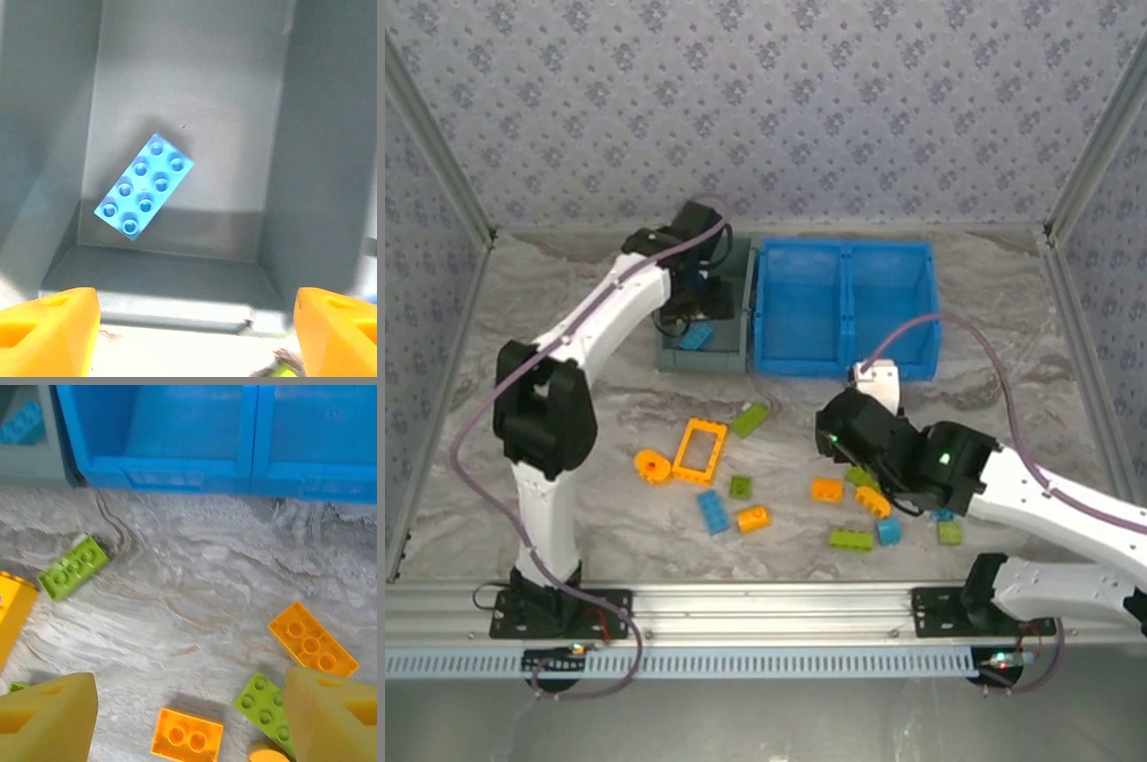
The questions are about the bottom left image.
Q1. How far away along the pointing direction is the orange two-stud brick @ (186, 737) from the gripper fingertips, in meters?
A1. 0.090 meters

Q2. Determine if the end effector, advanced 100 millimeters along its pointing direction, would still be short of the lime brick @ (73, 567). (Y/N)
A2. Y

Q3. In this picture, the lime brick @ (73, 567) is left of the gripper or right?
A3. left

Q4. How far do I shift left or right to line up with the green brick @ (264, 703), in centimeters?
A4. 5.7 centimeters to the right

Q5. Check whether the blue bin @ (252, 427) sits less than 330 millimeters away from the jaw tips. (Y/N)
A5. Y

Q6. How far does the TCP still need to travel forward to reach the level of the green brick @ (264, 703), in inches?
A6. 4.0 inches

